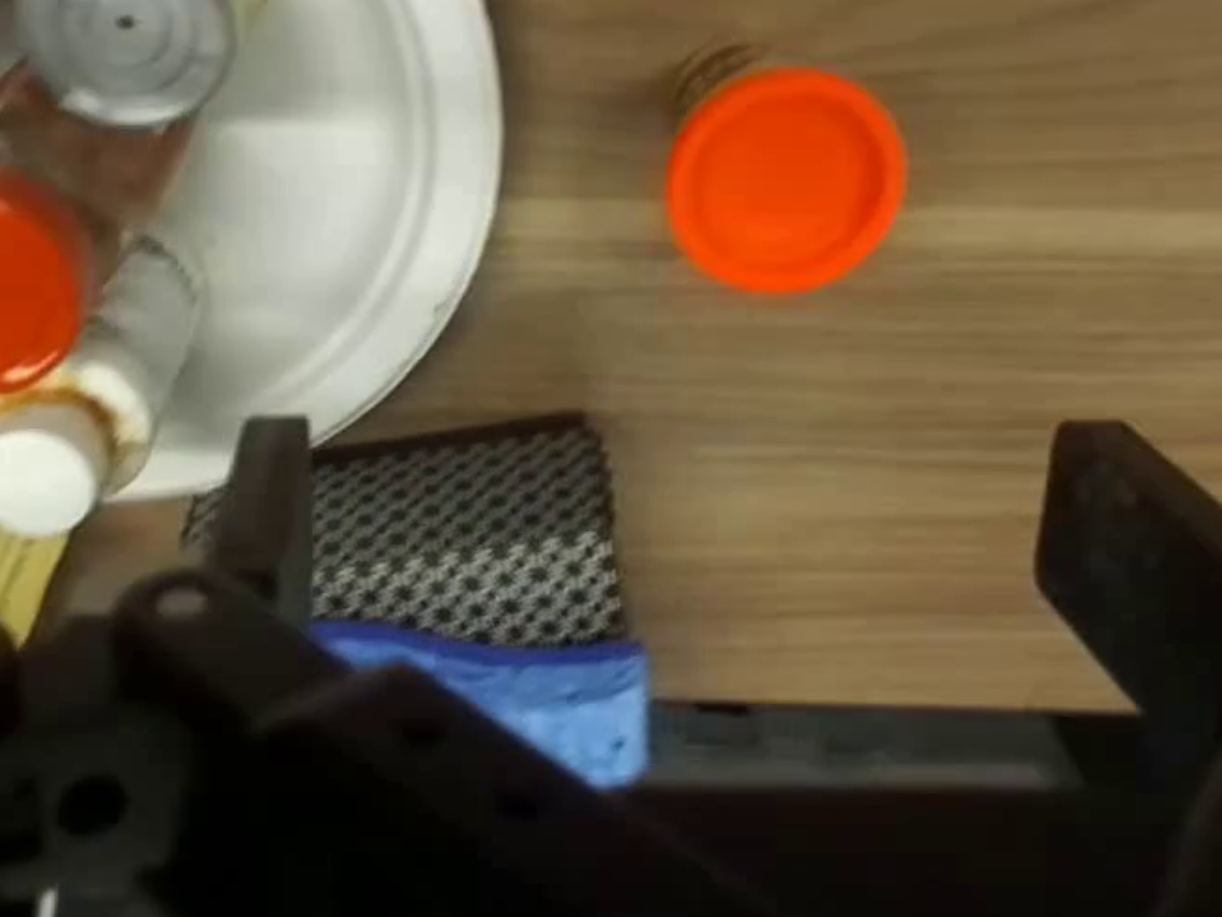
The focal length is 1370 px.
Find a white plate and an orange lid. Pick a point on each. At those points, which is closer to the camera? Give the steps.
White plate: pixel (362, 158), depth ≈ 35.5 cm
Orange lid: pixel (788, 182), depth ≈ 30.2 cm
Comparison: 30.2 < 35.5
Closer to the camera: orange lid
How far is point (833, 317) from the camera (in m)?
0.375
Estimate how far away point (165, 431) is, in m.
0.382
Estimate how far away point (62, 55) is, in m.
0.281
